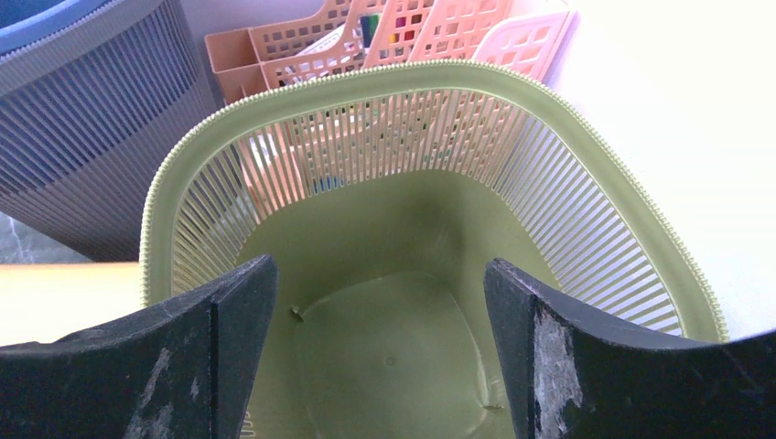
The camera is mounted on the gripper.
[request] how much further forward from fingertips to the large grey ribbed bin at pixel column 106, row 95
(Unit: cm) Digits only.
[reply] 17.5
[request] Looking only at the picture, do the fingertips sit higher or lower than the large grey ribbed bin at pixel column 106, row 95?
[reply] lower
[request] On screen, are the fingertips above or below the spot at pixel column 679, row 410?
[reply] above
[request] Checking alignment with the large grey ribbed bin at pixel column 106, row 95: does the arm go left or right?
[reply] left
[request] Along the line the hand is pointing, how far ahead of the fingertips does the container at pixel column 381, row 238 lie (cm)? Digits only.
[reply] 15.5
